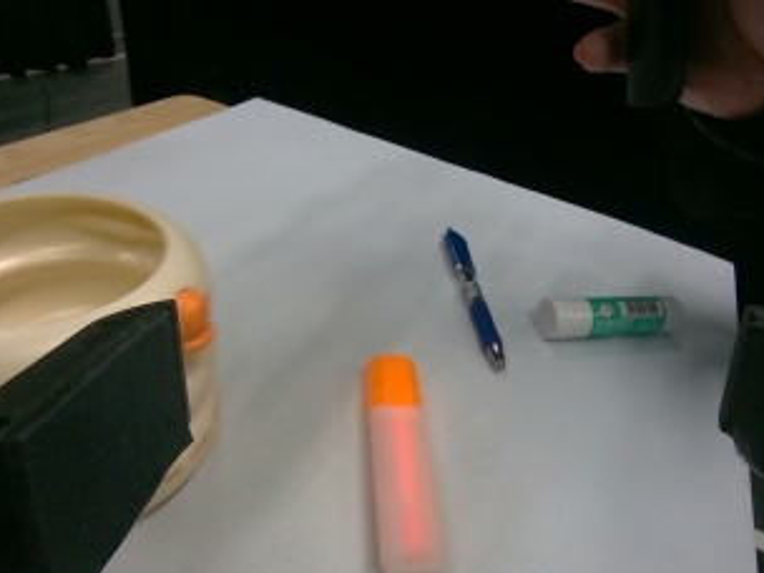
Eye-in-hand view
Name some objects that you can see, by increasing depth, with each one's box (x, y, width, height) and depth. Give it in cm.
glue stick: [535, 297, 149, 42], 33.5 cm
blue pen: [442, 229, 63, 140], 39.8 cm

